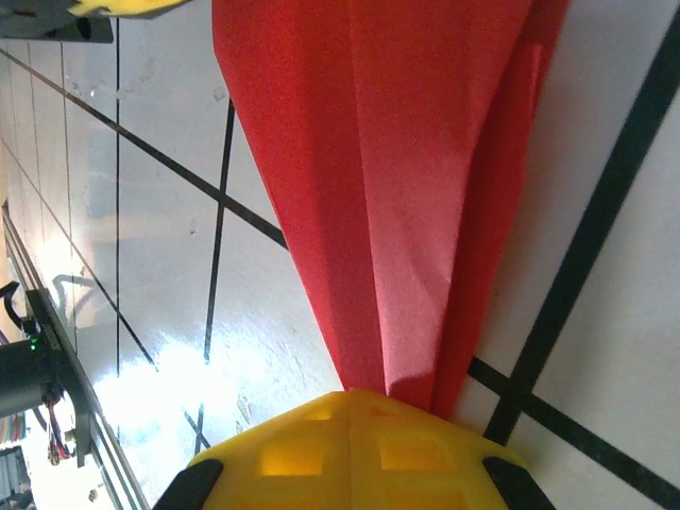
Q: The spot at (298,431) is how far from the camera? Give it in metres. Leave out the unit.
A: 0.072
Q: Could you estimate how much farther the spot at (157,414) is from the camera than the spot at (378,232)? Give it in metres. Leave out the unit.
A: 0.128
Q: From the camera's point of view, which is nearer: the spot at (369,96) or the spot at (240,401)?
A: spot at (369,96)
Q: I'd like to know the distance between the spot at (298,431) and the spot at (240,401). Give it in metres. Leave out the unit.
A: 0.075
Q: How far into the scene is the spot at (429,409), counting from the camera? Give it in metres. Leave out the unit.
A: 0.077
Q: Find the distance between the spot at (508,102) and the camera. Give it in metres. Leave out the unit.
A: 0.060
